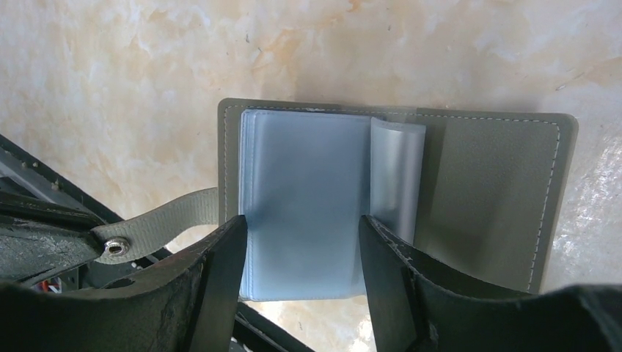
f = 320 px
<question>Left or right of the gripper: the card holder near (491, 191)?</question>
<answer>Right, no doubt.</answer>
